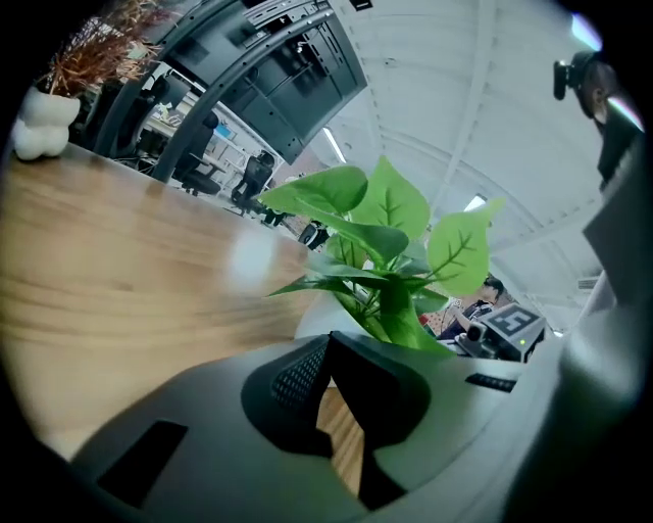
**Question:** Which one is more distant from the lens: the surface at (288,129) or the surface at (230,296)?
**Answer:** the surface at (288,129)

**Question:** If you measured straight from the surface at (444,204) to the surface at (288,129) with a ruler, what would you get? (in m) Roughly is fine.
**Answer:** 3.6m

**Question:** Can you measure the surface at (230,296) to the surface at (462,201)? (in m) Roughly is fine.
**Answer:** 3.7m

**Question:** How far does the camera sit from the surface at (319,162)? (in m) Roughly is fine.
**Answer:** 3.9m

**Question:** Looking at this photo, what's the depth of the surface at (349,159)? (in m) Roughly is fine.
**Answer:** 3.7m

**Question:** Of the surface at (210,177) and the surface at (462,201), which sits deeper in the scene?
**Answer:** the surface at (462,201)

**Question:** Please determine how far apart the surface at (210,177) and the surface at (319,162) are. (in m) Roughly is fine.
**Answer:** 3.2m

